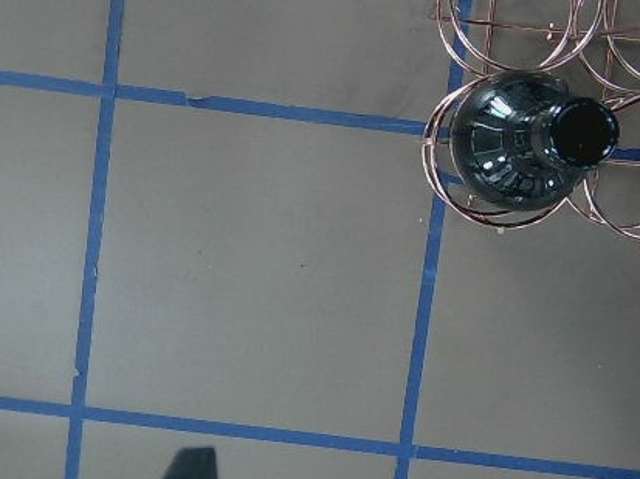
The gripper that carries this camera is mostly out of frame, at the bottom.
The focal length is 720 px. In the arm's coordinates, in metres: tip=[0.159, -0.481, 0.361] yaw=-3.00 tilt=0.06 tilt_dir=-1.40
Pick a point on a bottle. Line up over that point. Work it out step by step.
Bottle: at (558, 132)
Spot straight below the gripper: (398, 257)
Offset right in the picture ≈ 0.053 m
Offset up in the picture ≈ 0.076 m
Picture right, in the arm's axes = (cos(yaw), sin(yaw)) = (cos(-3.00), sin(-3.00)) = (-0.990, -0.141)
Picture up, in the arm's axes = (-sin(yaw), cos(yaw)) = (0.141, -0.990)
Move = offset right × picture right + offset up × picture up = 0.053 × (-0.990, -0.141) + 0.076 × (0.141, -0.990) = (-0.042, -0.083) m
Target = tip + move = (0.159, -0.481) + (-0.042, -0.083) = (0.117, -0.564) m
Distance to move = √((-0.042)² + (-0.083)²) = 0.093 m
Lined up already (within 0.02 m)? 0.093 ≥ 0.02, so no
